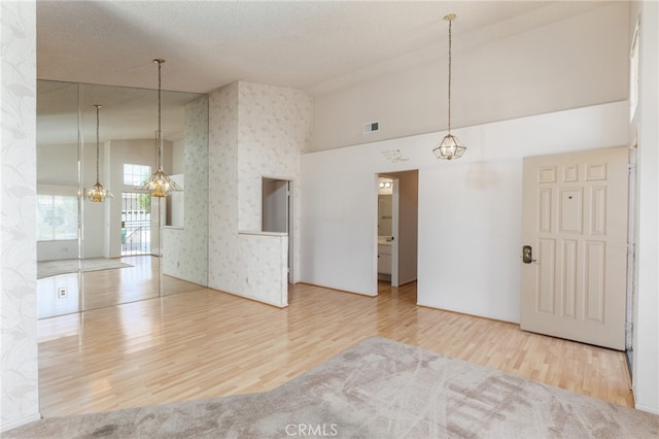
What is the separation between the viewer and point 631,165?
3.56m

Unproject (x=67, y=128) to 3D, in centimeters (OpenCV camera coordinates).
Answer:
(-397, -138, 499)

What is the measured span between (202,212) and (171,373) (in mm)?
4099

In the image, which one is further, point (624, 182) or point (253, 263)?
point (253, 263)

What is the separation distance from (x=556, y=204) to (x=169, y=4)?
504 cm

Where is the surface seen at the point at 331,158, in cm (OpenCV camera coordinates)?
(3, -121, 650)

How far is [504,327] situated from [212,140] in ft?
19.5

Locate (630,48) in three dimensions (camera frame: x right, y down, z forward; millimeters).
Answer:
(3378, -1911, 3693)

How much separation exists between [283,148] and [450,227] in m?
3.61

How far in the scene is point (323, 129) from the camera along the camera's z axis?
701 centimetres

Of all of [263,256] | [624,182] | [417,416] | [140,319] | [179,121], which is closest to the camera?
[417,416]

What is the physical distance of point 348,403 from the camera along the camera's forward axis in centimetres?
257

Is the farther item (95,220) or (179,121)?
(179,121)

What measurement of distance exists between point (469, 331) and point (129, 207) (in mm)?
5653

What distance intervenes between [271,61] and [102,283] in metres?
4.54

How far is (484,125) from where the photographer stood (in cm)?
462

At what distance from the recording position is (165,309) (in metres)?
5.17

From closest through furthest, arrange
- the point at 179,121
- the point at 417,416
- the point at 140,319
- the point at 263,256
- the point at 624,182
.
the point at 417,416, the point at 624,182, the point at 140,319, the point at 263,256, the point at 179,121

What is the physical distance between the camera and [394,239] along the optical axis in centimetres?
659

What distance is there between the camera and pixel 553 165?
394 centimetres

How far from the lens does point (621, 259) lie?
11.6ft

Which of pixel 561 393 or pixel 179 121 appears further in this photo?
pixel 179 121

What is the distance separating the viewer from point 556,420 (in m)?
2.36
